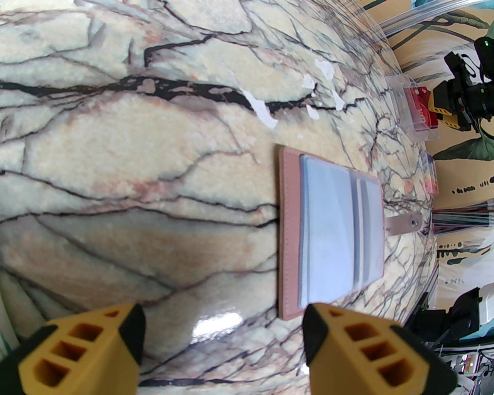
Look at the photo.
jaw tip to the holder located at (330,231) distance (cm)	10.2
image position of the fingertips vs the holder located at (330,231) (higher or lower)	lower
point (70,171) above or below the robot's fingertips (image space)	above
